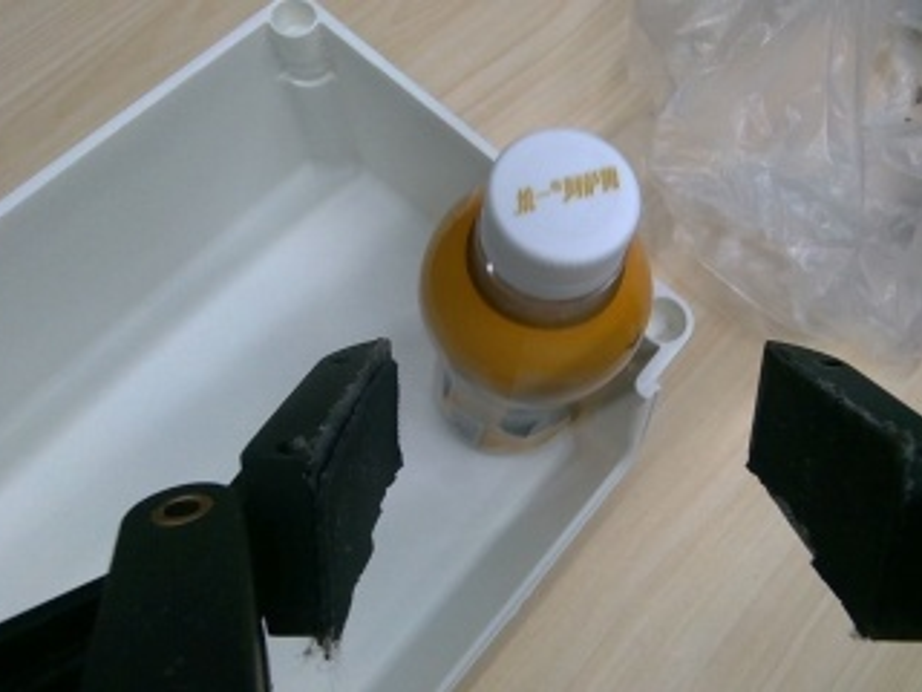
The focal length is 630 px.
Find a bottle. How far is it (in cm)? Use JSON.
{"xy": [537, 281], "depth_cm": 12.1}
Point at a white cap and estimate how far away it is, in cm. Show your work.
Pixel: (560, 200)
Edges: (532, 295), (585, 134)
Size in the image = sqrt((585 - 532)^2 + (295 - 134)^2) = 169 px
True size ≈ 3.3 cm
Depth = focal length * true size / size in the image = 630 * 3.3 / 169 = 12.3 cm
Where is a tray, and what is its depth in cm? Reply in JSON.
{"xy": [133, 304], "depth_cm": 26.6}
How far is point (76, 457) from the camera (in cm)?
25.5
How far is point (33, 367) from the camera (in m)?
0.247
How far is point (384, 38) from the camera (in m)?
0.322
